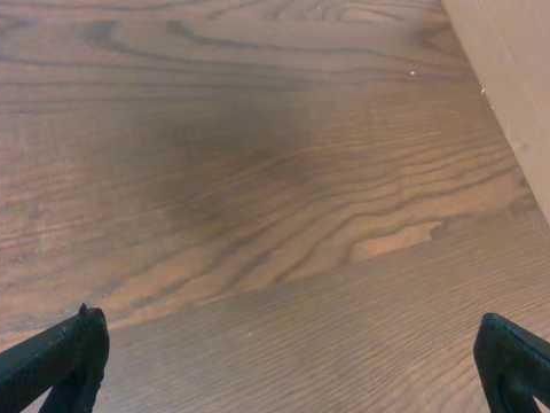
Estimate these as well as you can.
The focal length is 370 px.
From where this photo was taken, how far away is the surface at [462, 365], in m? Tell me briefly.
Estimated at 0.349m.

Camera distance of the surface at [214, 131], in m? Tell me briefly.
0.363m.

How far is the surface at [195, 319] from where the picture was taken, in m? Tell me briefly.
0.301m, roughly.

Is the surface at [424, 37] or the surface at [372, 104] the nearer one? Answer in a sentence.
The surface at [372, 104] is closer to the camera.

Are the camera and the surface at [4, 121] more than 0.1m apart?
Yes.

